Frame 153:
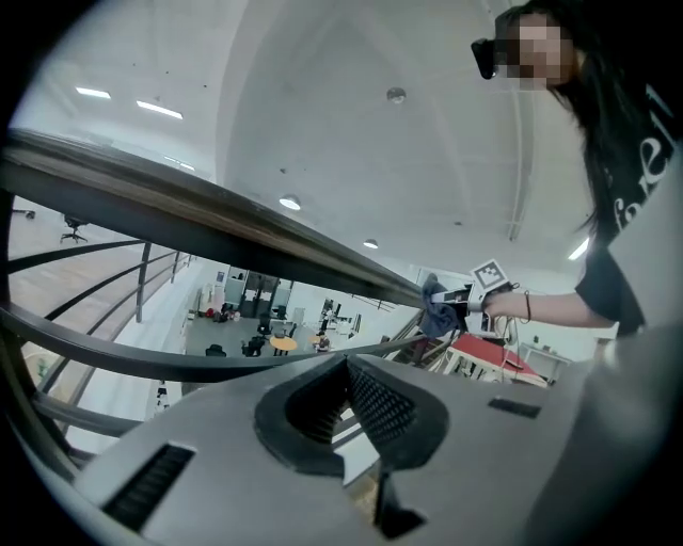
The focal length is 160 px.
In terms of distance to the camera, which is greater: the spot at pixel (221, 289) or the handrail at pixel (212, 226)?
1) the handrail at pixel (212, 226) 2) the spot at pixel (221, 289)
2) the spot at pixel (221, 289)
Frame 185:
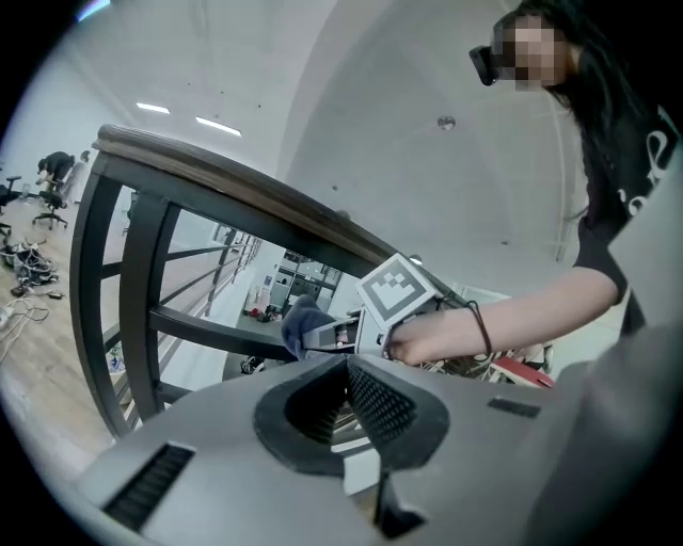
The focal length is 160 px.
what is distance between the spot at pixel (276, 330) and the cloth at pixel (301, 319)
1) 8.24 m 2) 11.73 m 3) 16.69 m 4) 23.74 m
1) 8.24 m
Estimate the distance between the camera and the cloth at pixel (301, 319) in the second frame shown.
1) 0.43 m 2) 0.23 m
2) 0.23 m
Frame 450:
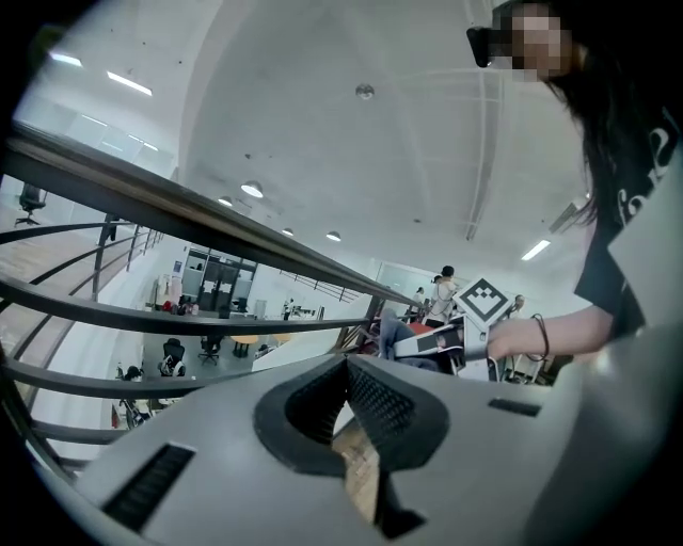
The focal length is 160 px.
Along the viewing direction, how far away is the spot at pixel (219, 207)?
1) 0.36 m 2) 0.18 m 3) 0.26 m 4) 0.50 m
3) 0.26 m
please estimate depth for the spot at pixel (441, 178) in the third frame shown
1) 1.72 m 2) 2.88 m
2) 2.88 m
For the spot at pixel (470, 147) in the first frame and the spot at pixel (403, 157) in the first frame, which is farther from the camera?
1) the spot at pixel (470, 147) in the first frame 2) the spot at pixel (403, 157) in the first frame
2) the spot at pixel (403, 157) in the first frame
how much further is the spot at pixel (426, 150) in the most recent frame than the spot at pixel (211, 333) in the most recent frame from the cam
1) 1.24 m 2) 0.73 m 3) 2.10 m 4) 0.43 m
3) 2.10 m
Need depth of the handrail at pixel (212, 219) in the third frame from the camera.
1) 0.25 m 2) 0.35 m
1) 0.25 m
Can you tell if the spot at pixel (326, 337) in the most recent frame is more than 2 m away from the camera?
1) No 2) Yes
2) Yes
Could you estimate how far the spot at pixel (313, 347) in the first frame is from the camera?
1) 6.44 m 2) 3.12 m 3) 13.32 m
1) 6.44 m
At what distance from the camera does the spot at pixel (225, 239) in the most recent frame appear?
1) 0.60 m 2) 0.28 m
2) 0.28 m
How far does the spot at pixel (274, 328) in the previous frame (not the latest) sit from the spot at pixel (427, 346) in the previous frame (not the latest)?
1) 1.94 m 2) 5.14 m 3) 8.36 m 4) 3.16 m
3) 8.36 m
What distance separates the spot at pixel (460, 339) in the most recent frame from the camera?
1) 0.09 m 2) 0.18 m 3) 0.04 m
2) 0.18 m
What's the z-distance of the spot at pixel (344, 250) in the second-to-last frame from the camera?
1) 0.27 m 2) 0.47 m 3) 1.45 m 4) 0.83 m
1) 0.27 m
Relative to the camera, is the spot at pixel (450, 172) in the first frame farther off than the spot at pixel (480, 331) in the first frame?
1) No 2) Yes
2) Yes
